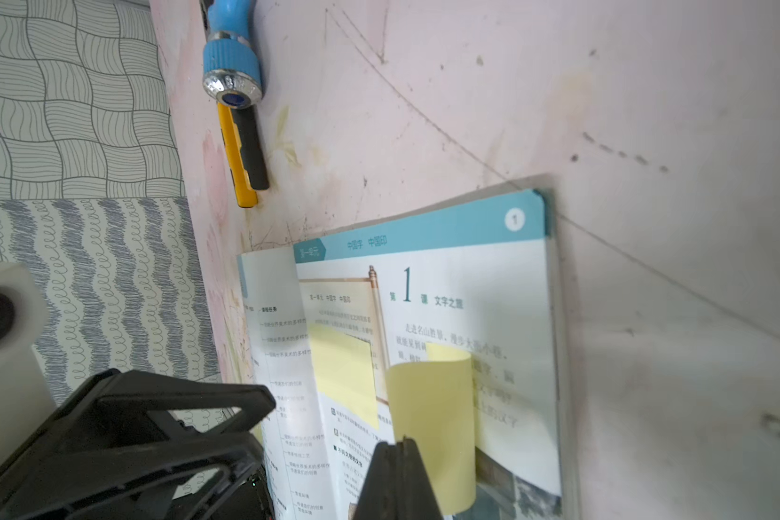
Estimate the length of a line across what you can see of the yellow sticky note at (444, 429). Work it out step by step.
Physical span: about 3.2 cm
Edge pixels: (393, 432), (475, 428)
Apparent span = sqrt((475 - 393)^2 + (432 - 428)^2) = 82 px
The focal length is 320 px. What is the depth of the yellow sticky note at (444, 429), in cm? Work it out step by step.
Depth = focal length * physical span / apparent span = 320 * 3.2 / 82 = 12.5 cm
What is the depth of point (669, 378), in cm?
7.9
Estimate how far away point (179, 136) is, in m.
0.542
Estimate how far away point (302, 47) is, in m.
0.185
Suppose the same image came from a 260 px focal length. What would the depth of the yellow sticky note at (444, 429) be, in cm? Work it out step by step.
Depth = focal length * physical span / apparent span = 260 * 3.2 / 82 = 10.1 cm
